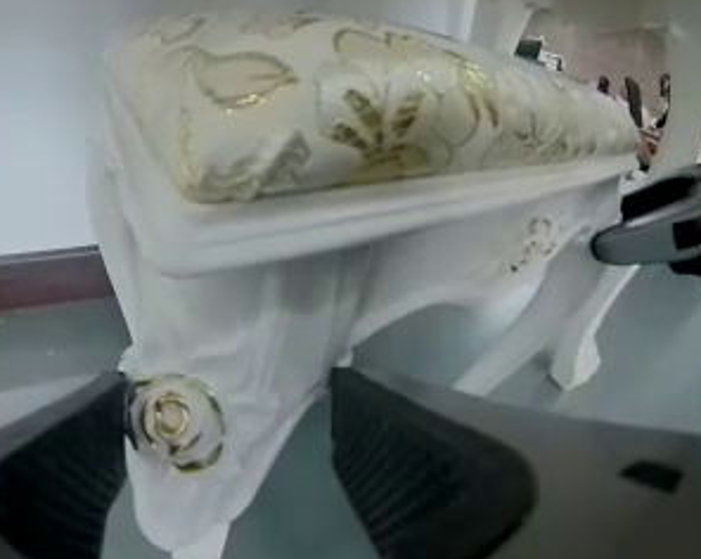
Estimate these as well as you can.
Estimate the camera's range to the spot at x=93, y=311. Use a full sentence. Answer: The spot at x=93, y=311 lies at roughly 18.6 in from the camera.
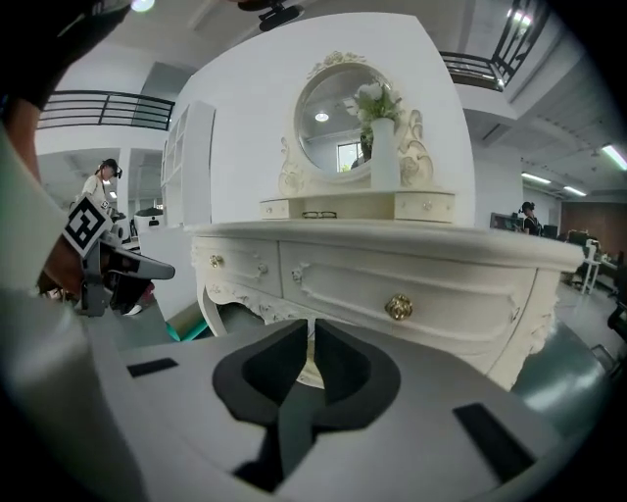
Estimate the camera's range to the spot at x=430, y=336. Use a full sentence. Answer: The spot at x=430, y=336 lies at roughly 5.1 in from the camera.
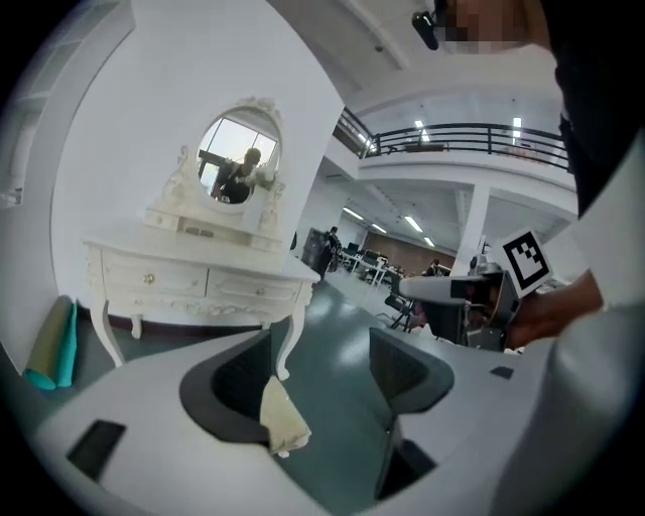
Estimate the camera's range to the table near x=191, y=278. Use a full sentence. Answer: The table near x=191, y=278 lies at roughly 17.2 in from the camera.
